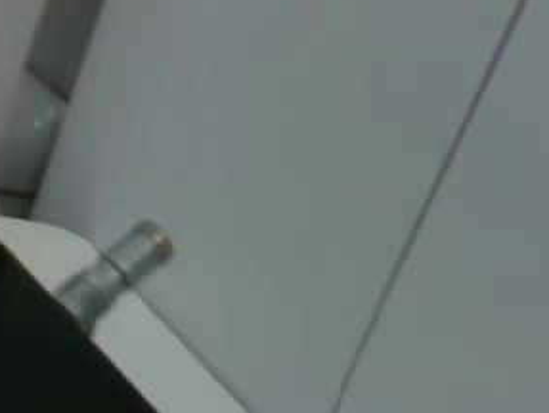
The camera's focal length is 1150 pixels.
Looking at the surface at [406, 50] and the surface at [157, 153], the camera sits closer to the surface at [406, 50].
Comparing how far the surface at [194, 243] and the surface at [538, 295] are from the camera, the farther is the surface at [194, 243].
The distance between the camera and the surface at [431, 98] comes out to 550 millimeters.
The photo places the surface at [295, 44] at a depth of 613 millimeters.
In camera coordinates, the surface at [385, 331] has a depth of 563 millimeters.
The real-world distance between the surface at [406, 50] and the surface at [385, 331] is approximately 135 millimeters.
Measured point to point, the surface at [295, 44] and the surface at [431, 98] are 95 millimeters apart.
